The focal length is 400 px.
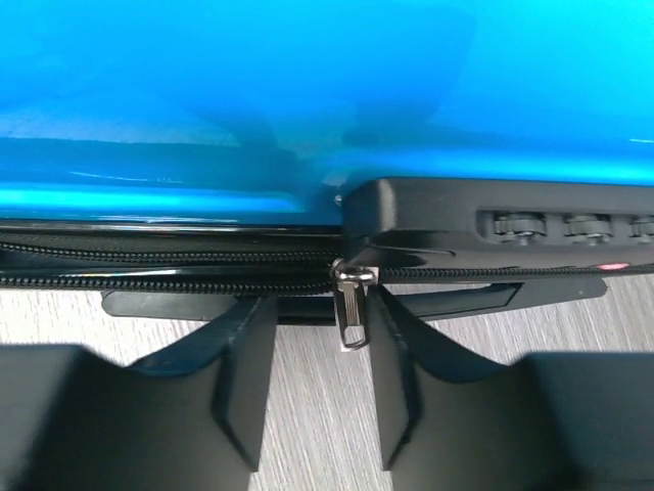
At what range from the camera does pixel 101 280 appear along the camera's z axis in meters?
0.12

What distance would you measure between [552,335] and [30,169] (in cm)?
30.9

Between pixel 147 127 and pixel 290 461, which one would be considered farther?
pixel 290 461

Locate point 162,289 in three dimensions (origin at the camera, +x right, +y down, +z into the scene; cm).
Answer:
(-5.3, 1.4, 12.9)

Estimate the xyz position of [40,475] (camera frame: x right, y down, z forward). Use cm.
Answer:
(-2.3, 1.8, 3.2)

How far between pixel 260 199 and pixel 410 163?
37 millimetres

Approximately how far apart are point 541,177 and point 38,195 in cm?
10.7

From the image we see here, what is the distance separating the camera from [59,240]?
0.12m

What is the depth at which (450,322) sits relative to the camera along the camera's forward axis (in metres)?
0.27

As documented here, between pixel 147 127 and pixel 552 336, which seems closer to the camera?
pixel 147 127

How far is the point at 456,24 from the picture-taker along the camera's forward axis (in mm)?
41

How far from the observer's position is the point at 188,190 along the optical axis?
8.7 centimetres

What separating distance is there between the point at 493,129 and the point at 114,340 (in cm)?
22.7

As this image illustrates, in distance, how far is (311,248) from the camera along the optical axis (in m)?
0.12

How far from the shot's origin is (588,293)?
0.590 ft

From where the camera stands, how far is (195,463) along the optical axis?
65 mm
